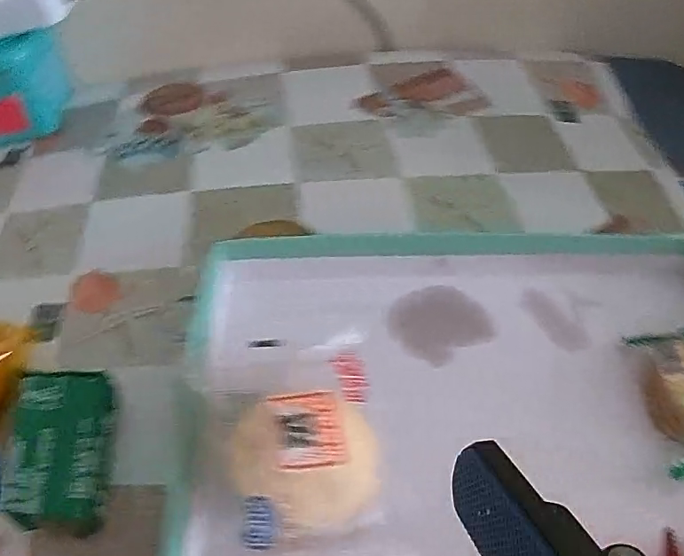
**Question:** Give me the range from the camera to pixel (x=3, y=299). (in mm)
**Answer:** 276 millimeters

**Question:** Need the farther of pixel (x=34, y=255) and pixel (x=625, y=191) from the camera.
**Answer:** Pixel (x=625, y=191)

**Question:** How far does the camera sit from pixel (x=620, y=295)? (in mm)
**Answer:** 288 millimeters

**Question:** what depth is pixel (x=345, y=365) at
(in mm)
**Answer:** 219 millimeters

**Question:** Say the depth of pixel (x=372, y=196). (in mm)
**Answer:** 333 millimeters

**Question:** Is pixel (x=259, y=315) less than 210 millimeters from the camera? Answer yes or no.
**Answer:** No

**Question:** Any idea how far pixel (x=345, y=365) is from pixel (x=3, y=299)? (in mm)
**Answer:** 208 millimeters

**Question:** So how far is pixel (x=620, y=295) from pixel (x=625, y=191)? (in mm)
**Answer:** 97 millimeters

